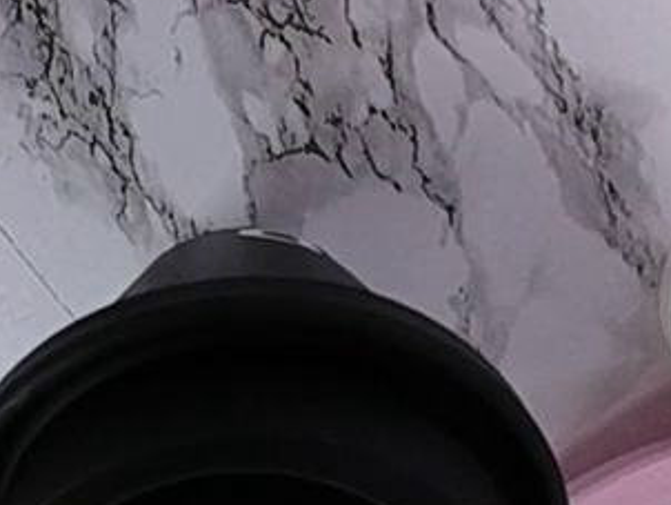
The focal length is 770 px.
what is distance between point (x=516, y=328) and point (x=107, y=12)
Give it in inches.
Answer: 5.4
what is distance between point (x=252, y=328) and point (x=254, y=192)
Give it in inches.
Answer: 4.3
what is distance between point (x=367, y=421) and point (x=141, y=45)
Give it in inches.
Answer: 5.1
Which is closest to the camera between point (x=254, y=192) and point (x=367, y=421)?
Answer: point (x=367, y=421)
